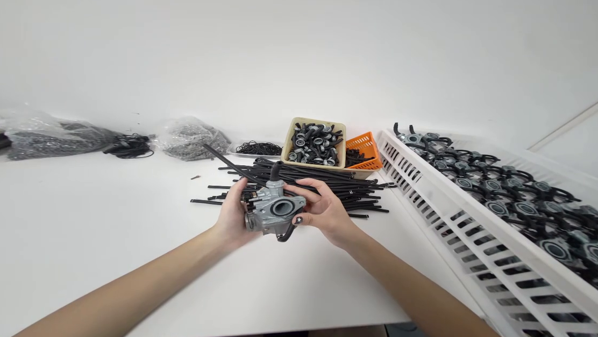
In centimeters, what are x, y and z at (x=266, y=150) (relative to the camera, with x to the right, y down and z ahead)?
(-9.2, -6.8, 49.9)

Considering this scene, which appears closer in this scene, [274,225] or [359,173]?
[274,225]

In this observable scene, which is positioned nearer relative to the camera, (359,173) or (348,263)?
(348,263)

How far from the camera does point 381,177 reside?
18.30 inches

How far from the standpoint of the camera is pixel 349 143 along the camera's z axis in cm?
50.1

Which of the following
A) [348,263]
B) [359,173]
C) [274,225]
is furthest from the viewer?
[359,173]

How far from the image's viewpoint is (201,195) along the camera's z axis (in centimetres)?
36.2

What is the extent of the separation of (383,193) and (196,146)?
47.7 centimetres

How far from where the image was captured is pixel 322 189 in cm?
25.3

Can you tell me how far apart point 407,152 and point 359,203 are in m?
0.19

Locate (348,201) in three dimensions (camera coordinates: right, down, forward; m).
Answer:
(0.112, 0.098, 0.377)

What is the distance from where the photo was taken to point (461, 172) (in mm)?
399

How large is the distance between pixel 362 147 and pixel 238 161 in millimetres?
363

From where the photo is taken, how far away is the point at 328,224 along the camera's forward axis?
0.696ft

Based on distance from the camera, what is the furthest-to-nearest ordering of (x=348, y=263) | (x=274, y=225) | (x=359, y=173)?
(x=359, y=173), (x=348, y=263), (x=274, y=225)

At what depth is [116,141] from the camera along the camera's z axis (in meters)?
0.50

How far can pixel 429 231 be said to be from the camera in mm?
323

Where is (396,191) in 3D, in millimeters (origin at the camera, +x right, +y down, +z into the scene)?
(247, 77, 416)

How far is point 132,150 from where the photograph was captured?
0.46m

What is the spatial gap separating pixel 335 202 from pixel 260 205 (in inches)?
4.21

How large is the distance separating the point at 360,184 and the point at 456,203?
0.17 meters

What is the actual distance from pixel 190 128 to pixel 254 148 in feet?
0.52
